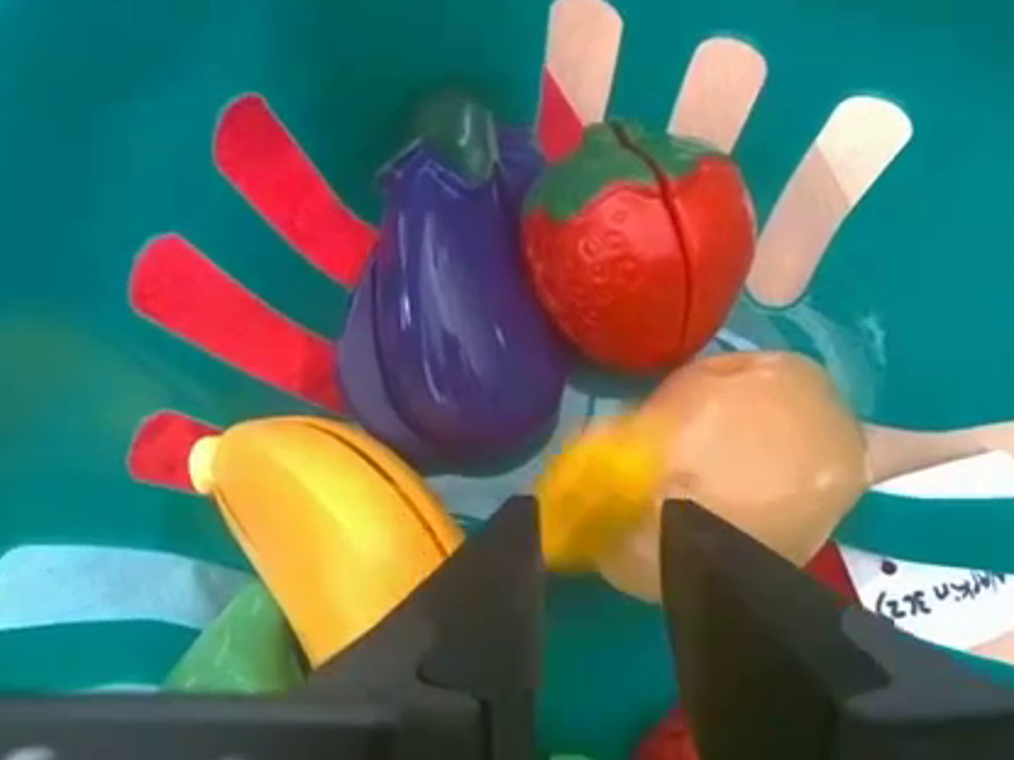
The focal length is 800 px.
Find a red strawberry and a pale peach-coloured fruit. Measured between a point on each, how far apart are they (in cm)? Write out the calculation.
Red strawberry: pixel (641, 230), depth ~ 14.0 cm
Pale peach-coloured fruit: pixel (753, 463), depth ~ 13.6 cm
Offset in the image plane ~ 4.5 cm
Depth offset = 14.0 - 13.6 = 0.4 cm
Total distance = sqrt(offset in the image plane**2 + depth offset**2) = sqrt(4.5**2 + 0.4**2) = 4.5 cm
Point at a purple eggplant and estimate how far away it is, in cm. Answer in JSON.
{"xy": [453, 316], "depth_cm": 15.0}
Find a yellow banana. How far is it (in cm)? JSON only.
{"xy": [331, 529], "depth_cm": 13.7}
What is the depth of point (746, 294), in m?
0.172
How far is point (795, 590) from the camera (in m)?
0.079
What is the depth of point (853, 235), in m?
0.157
